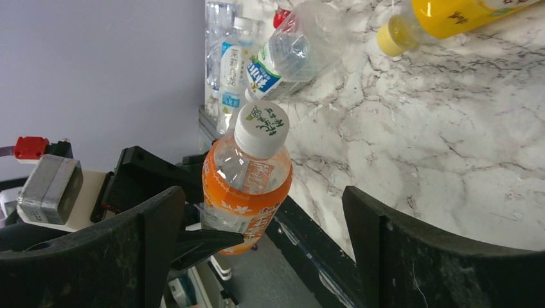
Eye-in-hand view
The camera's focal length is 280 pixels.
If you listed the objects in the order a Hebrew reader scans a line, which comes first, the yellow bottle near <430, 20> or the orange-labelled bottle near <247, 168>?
The yellow bottle
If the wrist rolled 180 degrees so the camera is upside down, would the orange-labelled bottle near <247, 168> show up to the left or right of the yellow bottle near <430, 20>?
Right
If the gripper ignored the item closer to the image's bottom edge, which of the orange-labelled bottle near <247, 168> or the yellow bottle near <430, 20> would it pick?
The yellow bottle
